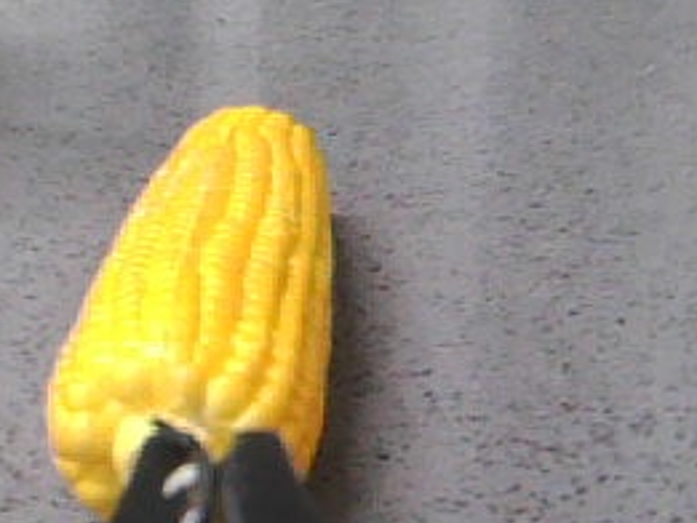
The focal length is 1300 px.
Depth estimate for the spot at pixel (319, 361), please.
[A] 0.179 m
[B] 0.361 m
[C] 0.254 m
C
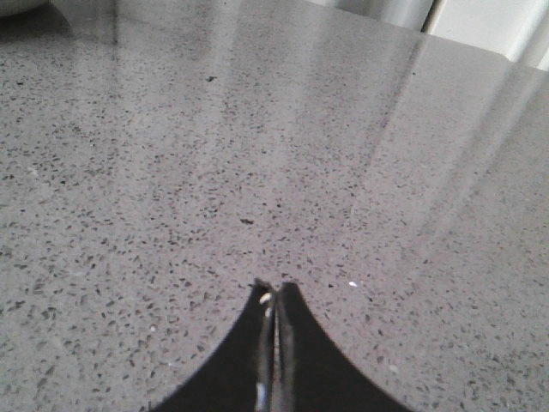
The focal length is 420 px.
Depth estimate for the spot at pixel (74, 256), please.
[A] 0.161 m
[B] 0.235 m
A
